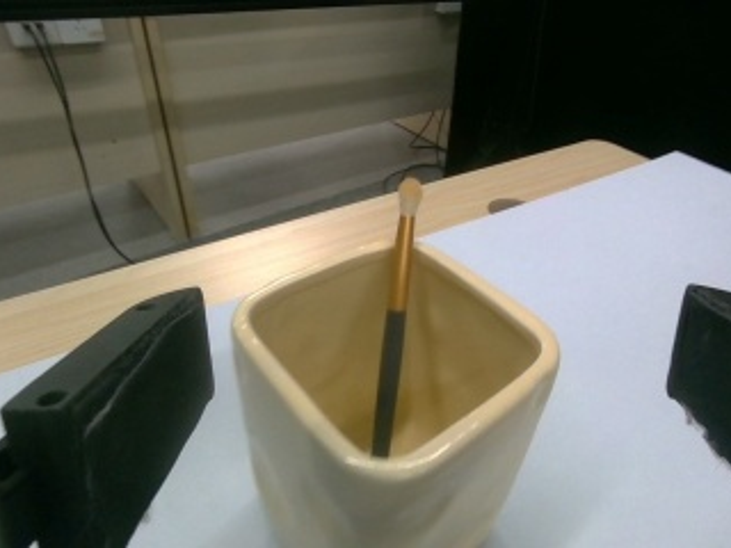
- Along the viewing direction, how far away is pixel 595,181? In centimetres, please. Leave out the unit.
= 48.9
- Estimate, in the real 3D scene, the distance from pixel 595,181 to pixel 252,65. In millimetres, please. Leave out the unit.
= 1131
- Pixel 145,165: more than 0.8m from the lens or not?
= Yes.
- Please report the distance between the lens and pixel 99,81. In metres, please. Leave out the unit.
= 1.167
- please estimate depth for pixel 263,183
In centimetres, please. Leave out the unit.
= 165.7
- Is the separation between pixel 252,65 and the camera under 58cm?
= No.
